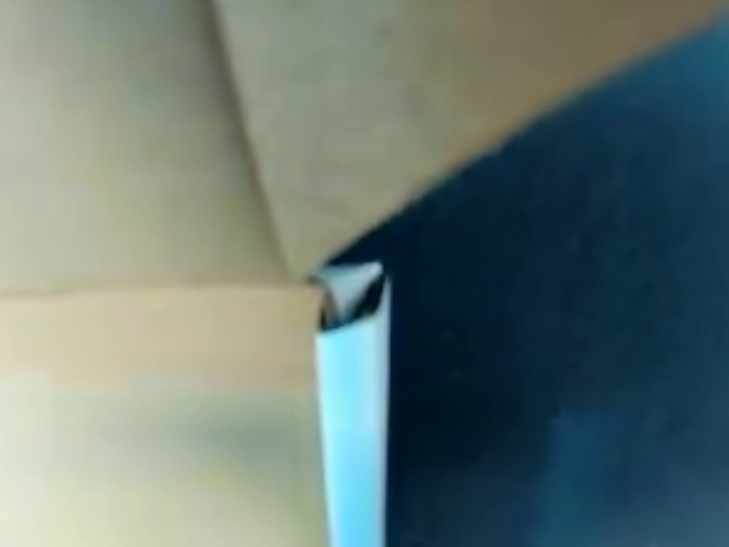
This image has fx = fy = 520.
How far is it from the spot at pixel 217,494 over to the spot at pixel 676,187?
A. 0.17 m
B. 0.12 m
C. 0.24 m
B
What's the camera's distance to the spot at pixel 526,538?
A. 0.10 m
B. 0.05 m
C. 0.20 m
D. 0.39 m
A
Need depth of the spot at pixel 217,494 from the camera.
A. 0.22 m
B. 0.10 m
B
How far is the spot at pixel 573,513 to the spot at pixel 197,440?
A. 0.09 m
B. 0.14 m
A
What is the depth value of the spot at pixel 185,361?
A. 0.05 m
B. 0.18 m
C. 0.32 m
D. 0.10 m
D
